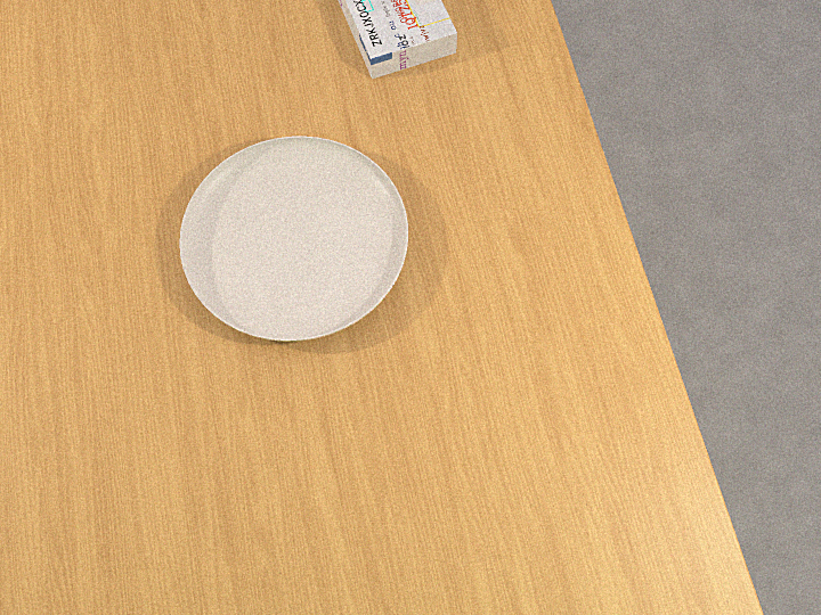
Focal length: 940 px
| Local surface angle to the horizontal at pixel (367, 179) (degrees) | 26 |
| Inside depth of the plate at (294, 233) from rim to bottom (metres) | 0.021 |
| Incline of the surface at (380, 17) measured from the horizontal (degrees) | 0 |
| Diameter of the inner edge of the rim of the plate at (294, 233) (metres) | 0.245 |
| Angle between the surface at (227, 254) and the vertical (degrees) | 90 |
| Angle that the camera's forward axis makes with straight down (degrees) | 22 |
